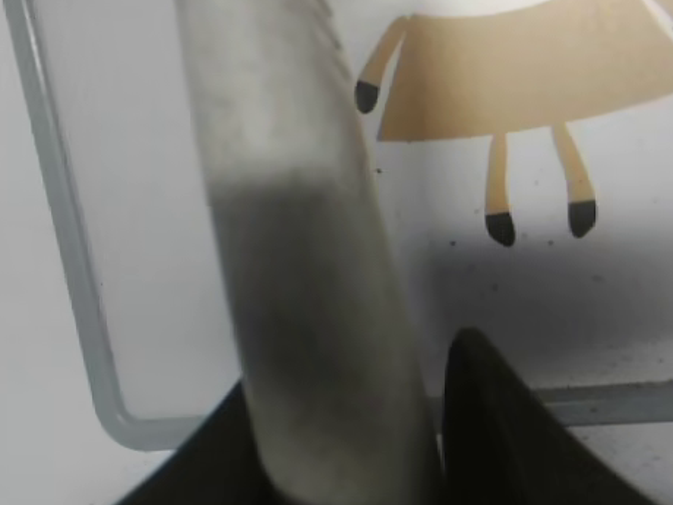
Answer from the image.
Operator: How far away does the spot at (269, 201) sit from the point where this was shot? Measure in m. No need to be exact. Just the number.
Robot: 0.08
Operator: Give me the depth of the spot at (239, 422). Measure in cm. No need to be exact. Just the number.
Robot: 9
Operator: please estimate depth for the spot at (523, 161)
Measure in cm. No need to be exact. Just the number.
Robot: 13
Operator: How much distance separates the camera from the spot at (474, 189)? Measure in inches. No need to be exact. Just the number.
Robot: 5
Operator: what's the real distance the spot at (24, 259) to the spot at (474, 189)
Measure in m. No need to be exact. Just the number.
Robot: 0.12
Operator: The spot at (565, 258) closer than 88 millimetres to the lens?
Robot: No.
